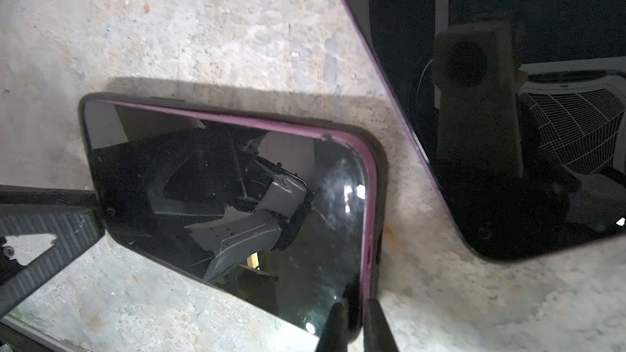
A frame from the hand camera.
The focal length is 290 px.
Along the line the hand is pointing, how far ahead of the fingertips does the purple-edged phone lie, in centimeters? No need to be exact. Digits only.
Answer:
3
Lateral shift needed to align the end effector with the purple-edged phone, in centimeters? No need to be exact. Digits only. Use signs: + is right.
Answer:
-4
Up or down in my own frame, to aim at the purple-edged phone?
Answer:
up
